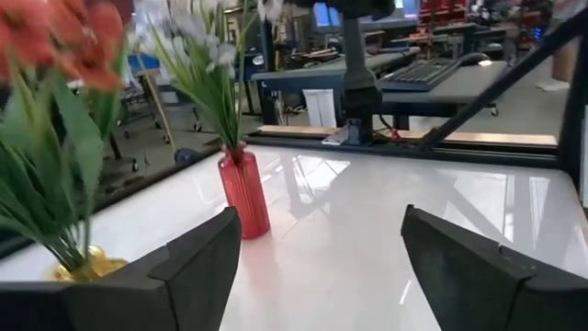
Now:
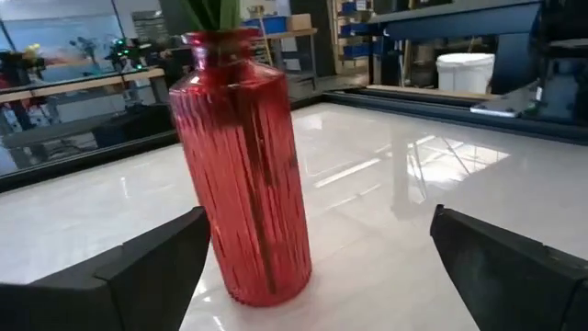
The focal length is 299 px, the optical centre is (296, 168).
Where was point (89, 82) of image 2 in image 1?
out of view
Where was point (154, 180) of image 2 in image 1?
[154, 213]
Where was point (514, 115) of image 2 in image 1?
[339, 143]
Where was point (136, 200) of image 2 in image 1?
[154, 225]
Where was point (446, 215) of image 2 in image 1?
on the gripper
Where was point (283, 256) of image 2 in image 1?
[261, 216]
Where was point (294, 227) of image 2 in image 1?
[263, 206]
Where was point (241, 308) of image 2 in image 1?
[248, 241]
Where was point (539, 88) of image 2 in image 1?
[345, 130]
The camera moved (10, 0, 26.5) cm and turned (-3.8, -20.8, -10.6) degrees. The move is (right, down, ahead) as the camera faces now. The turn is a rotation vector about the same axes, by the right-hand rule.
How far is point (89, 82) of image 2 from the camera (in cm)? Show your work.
Same point in image 1: out of view, so can't triangulate
Estimated depth ≈ 237.5 cm
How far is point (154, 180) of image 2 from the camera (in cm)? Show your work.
Same point in image 1: (154, 213)
Lens distortion: small
With the camera's turn undone = (154, 213) rotated by (3.8, 20.8, 10.6) degrees = (268, 175)
Parallax in x = 268 - 154 = 114 px
Pixels from centre = 268 - 296 = -28 px
Depth = (focal length · move right - pixels from centre · move ahead) / parallax = (299 · 10 - (-28) · 26.5) / 114 = (2990 - (-742)) / 114 = 3732 / 114 = 32.7 cm
